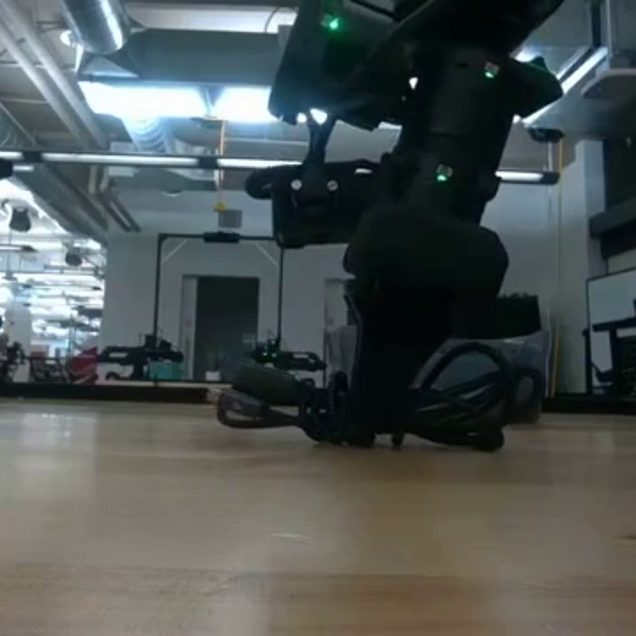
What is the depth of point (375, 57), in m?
0.28
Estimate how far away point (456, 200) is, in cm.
29.1
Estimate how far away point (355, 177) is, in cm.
30.3
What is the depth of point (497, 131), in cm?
29.7
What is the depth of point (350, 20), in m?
0.28
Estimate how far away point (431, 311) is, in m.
0.27
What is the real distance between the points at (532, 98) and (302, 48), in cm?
13.2
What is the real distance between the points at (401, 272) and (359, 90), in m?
0.12
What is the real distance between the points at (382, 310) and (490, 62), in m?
0.14
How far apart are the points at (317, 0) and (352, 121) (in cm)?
6.1
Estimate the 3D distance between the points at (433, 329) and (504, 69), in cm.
13.8
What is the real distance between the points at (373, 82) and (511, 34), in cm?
8.5
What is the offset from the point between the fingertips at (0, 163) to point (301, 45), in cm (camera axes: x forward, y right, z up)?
-11.6, 20.2, 2.7
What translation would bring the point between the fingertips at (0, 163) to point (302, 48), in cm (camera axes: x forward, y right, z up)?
-11.5, 20.3, 2.6
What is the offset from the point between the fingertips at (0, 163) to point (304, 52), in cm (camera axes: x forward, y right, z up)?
-11.5, 20.4, 2.4
